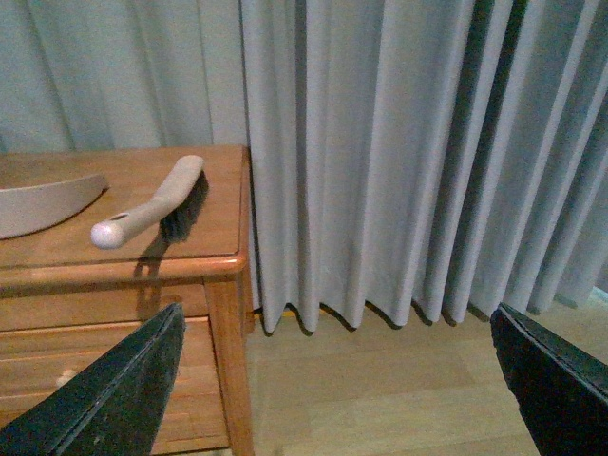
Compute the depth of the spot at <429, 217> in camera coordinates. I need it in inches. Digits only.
36.6

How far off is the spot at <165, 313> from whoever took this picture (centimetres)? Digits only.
9.3

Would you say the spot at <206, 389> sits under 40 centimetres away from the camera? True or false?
false

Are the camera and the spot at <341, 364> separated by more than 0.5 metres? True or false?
true

